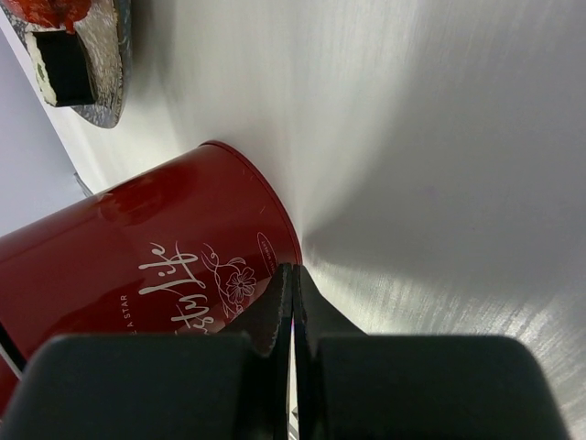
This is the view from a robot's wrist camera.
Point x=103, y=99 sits 21.7 cm from the camera.
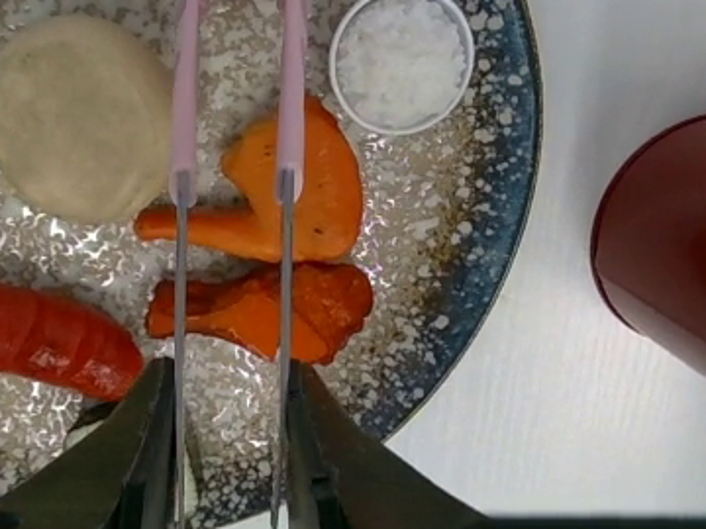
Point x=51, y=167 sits 20.6 cm from the camera.
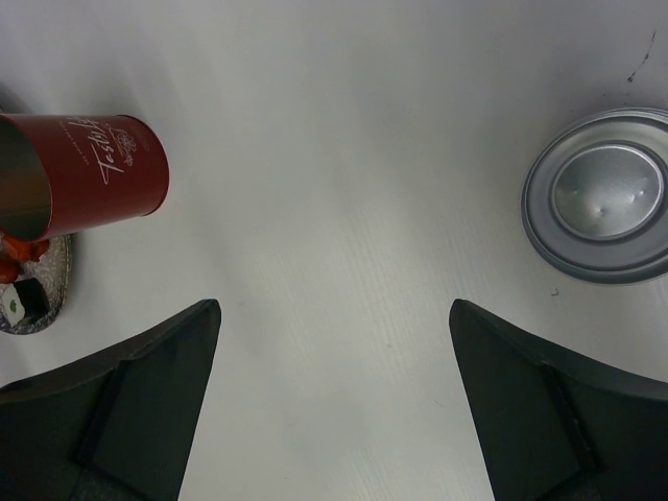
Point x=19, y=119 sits 25.2 cm from the camera.
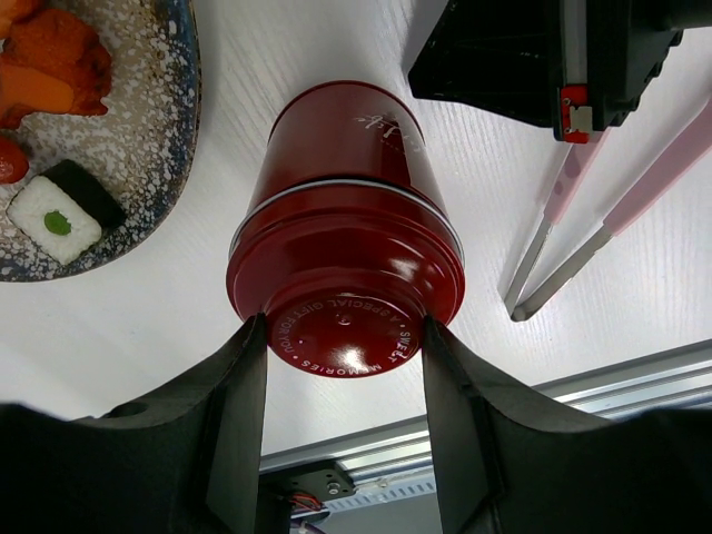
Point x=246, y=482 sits 10.7 cm from the camera.
